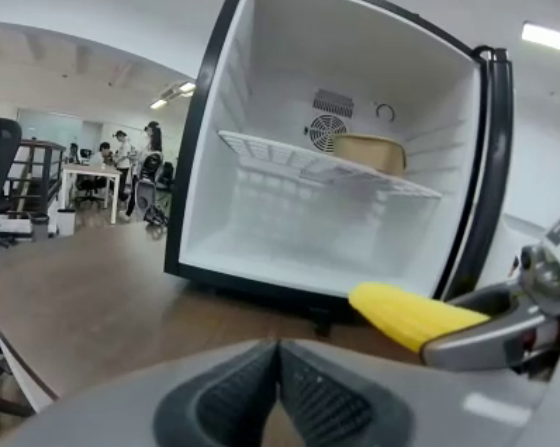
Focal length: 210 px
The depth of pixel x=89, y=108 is 324.9 cm.
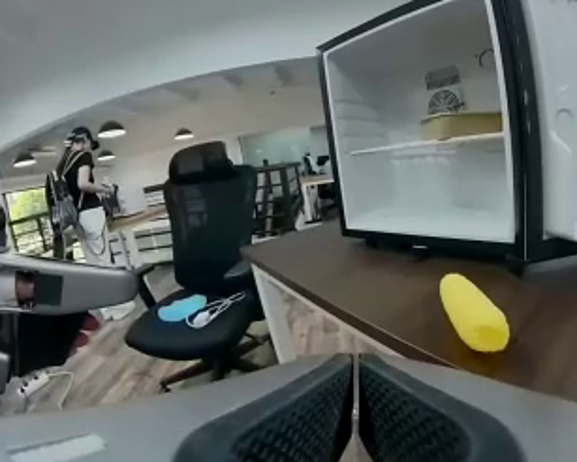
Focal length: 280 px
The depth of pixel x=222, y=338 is 98.9 cm.
